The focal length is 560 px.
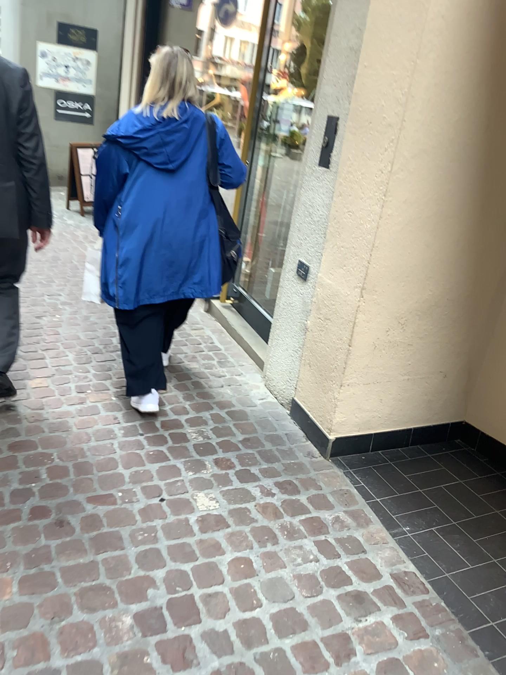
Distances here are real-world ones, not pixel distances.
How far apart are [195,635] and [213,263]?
1567 mm

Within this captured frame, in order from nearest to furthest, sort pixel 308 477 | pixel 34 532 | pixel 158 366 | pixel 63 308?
pixel 34 532 < pixel 308 477 < pixel 158 366 < pixel 63 308

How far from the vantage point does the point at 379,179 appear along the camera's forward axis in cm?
208

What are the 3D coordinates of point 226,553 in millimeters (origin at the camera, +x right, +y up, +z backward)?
(-81, -713, -1793)

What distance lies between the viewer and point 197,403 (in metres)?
2.74

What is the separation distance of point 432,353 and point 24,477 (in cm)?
170

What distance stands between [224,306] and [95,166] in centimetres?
173

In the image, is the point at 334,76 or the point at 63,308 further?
the point at 63,308

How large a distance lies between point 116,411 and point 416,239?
150 centimetres

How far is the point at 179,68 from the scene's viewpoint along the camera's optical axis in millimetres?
2311

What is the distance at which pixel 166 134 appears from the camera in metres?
2.34

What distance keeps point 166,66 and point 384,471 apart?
1896mm

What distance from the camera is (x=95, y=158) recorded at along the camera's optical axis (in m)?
2.45

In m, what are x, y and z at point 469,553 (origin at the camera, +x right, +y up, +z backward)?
(0.73, -0.75, -1.90)

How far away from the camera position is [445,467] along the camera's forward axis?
238 cm

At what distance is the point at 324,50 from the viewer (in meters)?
2.30

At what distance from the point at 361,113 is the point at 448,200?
1.50ft

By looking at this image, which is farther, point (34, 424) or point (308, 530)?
point (34, 424)

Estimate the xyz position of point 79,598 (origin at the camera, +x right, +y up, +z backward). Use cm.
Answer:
(-48, -75, -156)

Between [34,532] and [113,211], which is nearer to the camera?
[34,532]

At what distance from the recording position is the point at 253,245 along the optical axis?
385cm

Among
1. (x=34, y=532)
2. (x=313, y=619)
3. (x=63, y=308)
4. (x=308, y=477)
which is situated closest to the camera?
(x=313, y=619)

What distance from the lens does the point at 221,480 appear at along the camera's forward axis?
2174 mm
